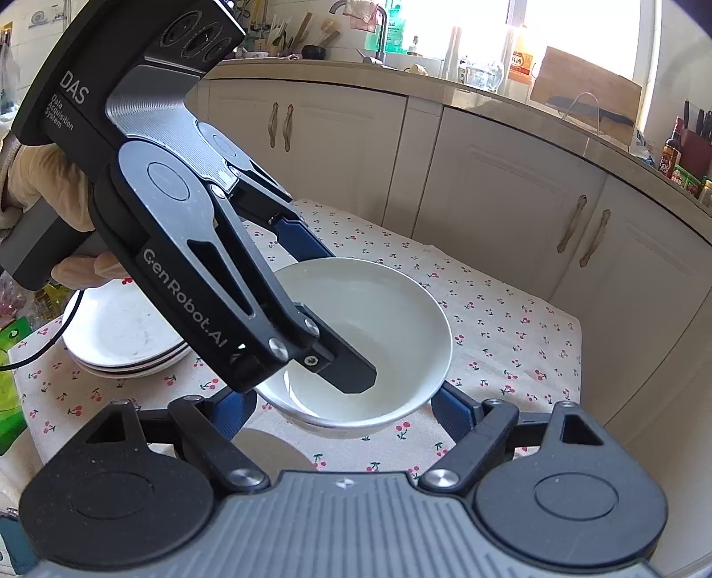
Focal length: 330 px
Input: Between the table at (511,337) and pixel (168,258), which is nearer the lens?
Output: The closer one is pixel (168,258).
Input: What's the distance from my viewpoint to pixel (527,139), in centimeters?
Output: That's 53.1cm.
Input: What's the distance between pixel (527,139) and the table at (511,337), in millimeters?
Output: About 430mm.
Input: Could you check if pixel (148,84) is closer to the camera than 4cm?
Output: No
